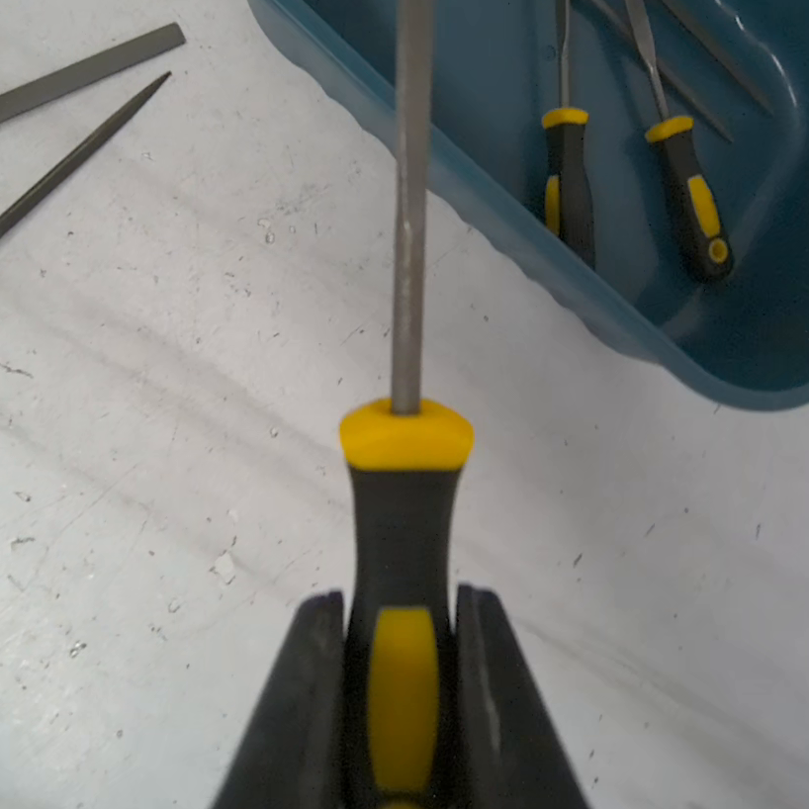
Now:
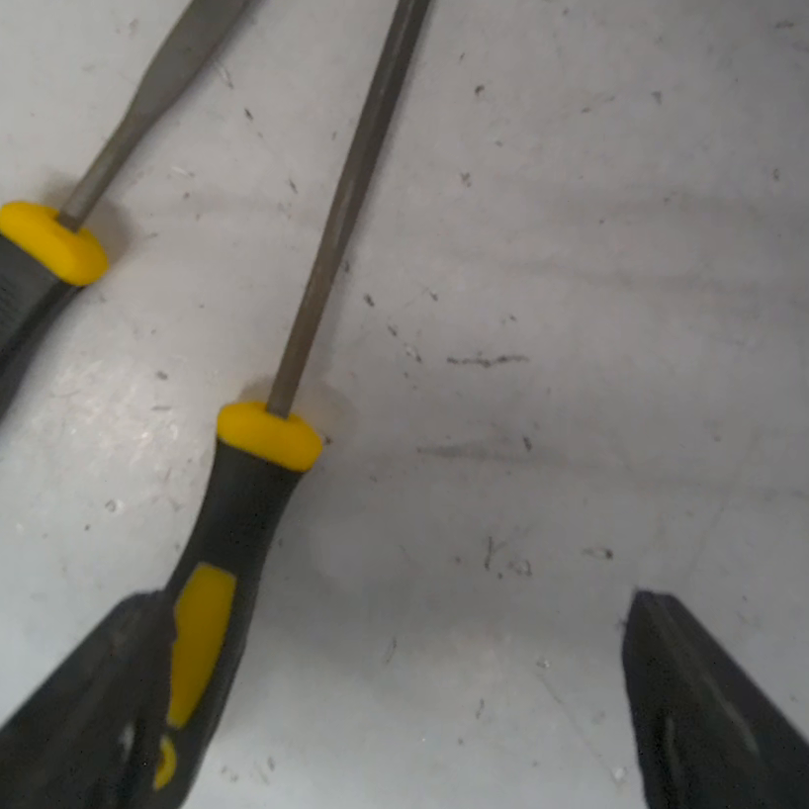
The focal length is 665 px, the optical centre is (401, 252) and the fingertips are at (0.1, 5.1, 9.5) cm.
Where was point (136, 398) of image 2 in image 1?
out of view
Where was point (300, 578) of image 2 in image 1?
out of view
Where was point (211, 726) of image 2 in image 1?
out of view
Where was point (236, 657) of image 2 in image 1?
out of view
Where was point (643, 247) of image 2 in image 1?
[117, 346]
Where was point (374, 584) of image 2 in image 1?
out of view
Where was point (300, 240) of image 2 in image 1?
out of view
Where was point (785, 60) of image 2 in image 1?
[223, 291]
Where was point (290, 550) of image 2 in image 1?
out of view
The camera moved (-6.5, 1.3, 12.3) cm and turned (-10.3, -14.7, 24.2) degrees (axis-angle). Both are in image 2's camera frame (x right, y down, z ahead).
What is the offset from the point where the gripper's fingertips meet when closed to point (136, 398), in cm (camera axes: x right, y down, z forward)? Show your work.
Match in image 1: out of view, so can't triangulate
Depth ≈ 11.4 cm
Right of the camera ≈ -4.5 cm
Down from the camera ≈ 2.3 cm
Offset = (right, down, depth) − fingertips = (-4.5, 2.3, 11.4) − (0.1, 5.1, 9.5) = (-4.6, -2.8, 1.9) cm
Between the fingers? no
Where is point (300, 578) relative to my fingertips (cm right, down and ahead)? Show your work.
Match in image 1: out of view, so can't triangulate
Depth ≈ 11.5 cm
Right of the camera ≈ -1.8 cm
Down from the camera ≈ 5.2 cm
Offset = (right, down, depth) − fingertips = (-1.8, 5.2, 11.5) − (0.1, 5.1, 9.5) = (-1.9, 0.1, 2.0) cm
Between the fingers? no
